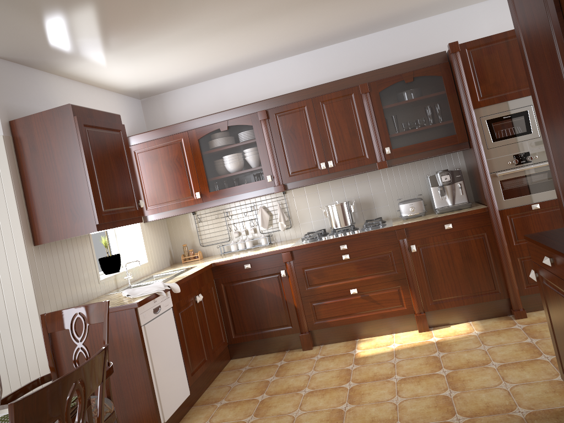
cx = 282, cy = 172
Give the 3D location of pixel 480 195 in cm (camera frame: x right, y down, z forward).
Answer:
(155, 18, 381)

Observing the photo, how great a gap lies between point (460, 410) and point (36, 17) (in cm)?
298

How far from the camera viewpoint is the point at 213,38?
11.6ft

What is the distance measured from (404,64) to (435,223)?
4.12ft

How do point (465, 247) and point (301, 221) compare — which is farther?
point (301, 221)

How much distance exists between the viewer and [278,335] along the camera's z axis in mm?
3889

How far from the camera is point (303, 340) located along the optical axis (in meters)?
3.80

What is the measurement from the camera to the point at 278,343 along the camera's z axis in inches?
154

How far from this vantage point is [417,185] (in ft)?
13.9

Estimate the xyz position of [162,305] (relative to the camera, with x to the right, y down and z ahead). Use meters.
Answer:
(-0.76, 0.85, 3.09)

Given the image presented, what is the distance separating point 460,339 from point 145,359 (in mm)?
2070

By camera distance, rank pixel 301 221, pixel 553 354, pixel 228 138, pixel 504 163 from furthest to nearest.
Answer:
1. pixel 301 221
2. pixel 228 138
3. pixel 504 163
4. pixel 553 354

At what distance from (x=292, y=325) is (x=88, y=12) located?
2667 mm

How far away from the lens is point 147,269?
4160mm

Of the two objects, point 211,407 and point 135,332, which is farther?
point 211,407

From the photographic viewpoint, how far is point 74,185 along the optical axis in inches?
114

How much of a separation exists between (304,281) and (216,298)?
736 mm

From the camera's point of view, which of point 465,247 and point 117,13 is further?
point 465,247

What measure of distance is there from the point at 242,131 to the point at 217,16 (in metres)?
1.14

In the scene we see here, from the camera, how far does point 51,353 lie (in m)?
2.15

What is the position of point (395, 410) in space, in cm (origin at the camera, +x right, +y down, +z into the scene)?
(59, 124, 253)

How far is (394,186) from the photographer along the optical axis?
14.0 ft

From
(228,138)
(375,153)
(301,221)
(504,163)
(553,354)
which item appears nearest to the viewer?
(553,354)
